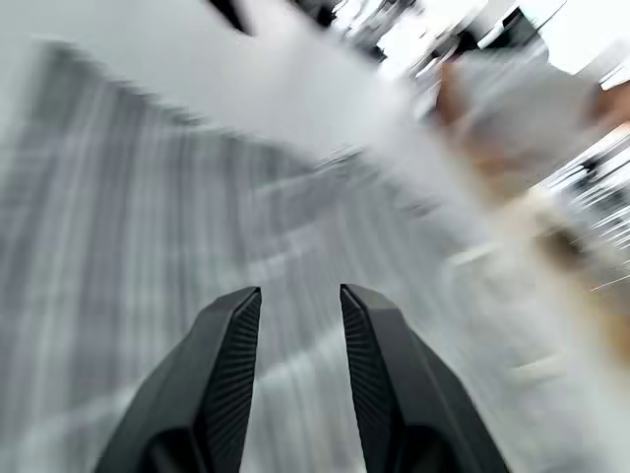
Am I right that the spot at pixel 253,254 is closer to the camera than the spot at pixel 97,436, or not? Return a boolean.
False
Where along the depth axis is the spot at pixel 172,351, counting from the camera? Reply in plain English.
Looking through the camera, the spot at pixel 172,351 is about 6.5 centimetres away.
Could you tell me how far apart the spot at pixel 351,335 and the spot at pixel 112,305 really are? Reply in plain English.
The distance separating the spot at pixel 351,335 and the spot at pixel 112,305 is roughly 12.0 centimetres.
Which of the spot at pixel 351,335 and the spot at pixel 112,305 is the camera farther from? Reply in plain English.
Comparing the spot at pixel 351,335 with the spot at pixel 112,305, the object at greater depth is the spot at pixel 112,305.
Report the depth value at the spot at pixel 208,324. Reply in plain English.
Looking through the camera, the spot at pixel 208,324 is about 7.2 centimetres away.
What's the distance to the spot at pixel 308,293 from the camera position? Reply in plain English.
In this image, the depth of the spot at pixel 308,293 is roughly 20.1 centimetres.
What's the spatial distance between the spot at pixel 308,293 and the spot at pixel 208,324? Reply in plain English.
Straight-line distance, the spot at pixel 308,293 to the spot at pixel 208,324: 13.1 centimetres.
